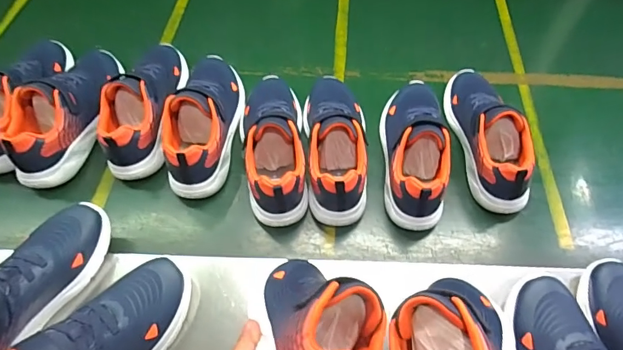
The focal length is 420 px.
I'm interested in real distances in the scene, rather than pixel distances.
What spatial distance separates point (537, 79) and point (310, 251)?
52.9 cm

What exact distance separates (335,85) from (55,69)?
482 millimetres

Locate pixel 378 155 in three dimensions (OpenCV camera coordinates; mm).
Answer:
(112, -33, 697)

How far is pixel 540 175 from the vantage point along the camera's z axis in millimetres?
650

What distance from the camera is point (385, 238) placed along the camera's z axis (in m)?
0.62

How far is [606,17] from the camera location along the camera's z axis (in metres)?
0.96

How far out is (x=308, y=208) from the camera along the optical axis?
0.64m

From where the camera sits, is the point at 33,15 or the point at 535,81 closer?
the point at 535,81

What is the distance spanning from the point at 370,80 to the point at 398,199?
28.8 cm

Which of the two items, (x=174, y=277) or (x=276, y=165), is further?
(x=276, y=165)

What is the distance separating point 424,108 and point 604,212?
0.32 m

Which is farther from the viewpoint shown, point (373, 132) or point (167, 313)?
point (373, 132)

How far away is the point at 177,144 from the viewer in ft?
2.16

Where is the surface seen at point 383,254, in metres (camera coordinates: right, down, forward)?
(0.105, 0.114, 0.606)

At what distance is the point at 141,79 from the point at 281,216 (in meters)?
0.29

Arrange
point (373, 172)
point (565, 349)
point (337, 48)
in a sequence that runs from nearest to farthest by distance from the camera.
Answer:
1. point (565, 349)
2. point (373, 172)
3. point (337, 48)

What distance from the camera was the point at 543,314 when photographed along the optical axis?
19.31 inches

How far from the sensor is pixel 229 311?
0.56m

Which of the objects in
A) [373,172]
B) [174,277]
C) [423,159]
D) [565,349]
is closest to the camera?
[565,349]

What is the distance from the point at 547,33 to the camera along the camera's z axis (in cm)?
110.0

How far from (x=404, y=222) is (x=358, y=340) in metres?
0.24

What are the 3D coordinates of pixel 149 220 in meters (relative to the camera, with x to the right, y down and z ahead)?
(-0.237, 0.066, 0.643)

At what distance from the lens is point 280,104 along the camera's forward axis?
65.7 centimetres
